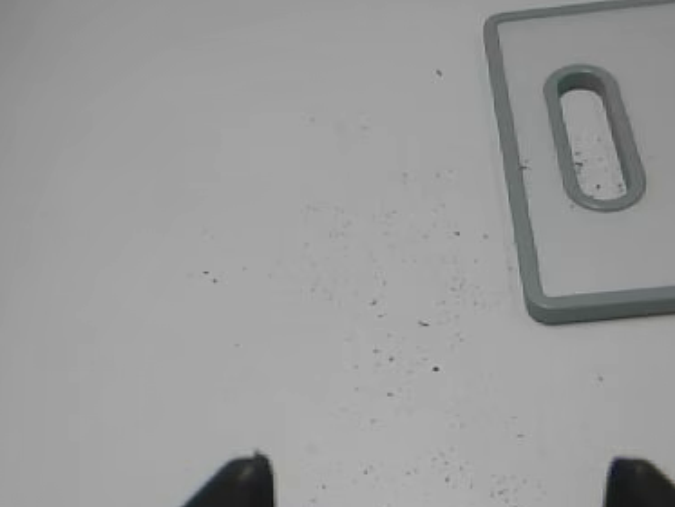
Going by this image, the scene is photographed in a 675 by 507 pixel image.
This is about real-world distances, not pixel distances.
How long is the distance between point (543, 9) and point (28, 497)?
38.1 centimetres

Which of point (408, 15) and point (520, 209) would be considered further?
point (408, 15)

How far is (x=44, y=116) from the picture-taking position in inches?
21.51

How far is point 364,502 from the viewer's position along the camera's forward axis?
351mm

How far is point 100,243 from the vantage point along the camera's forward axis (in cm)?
47.0

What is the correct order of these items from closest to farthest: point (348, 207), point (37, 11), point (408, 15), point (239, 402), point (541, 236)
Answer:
1. point (239, 402)
2. point (541, 236)
3. point (348, 207)
4. point (408, 15)
5. point (37, 11)

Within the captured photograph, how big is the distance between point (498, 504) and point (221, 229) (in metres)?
0.20

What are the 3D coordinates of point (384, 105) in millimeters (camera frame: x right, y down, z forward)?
(27, -84, 507)

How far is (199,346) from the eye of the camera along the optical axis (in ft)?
1.36

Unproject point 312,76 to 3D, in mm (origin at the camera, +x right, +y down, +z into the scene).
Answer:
(-14, -104, 534)

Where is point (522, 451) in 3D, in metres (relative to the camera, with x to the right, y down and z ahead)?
(0.075, 0.081, 0.354)

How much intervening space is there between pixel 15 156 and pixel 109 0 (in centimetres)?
14.9

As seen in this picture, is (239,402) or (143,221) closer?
(239,402)

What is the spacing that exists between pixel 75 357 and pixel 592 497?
24.1 cm

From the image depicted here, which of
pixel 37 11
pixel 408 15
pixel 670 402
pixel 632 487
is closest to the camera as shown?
pixel 632 487

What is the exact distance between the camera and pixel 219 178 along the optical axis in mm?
489

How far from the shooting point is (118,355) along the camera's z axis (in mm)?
420

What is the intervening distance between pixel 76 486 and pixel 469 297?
0.614ft

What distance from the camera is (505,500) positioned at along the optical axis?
341 mm

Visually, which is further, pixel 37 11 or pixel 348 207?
pixel 37 11

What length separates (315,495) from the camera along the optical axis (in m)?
0.36

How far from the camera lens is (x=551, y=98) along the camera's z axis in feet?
1.57

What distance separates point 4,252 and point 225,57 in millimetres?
177
